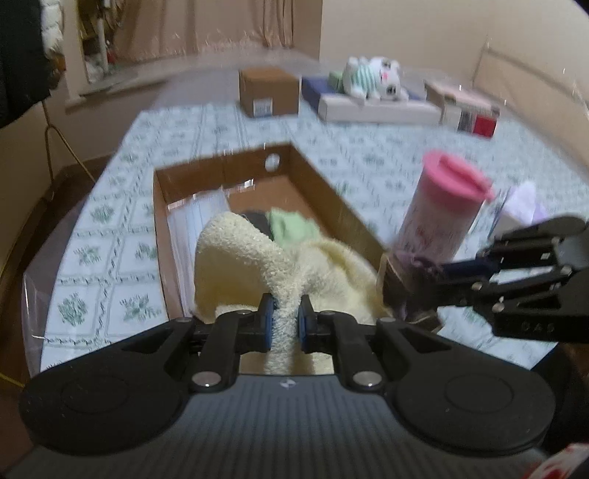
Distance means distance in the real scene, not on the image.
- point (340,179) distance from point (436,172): 21.6 cm
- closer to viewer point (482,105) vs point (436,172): Point (436,172)
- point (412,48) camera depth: 129.2 cm
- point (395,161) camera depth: 52.4 cm
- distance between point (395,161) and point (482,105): 49.5 cm
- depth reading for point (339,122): 64.4 cm
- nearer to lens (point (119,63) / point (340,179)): Point (340,179)
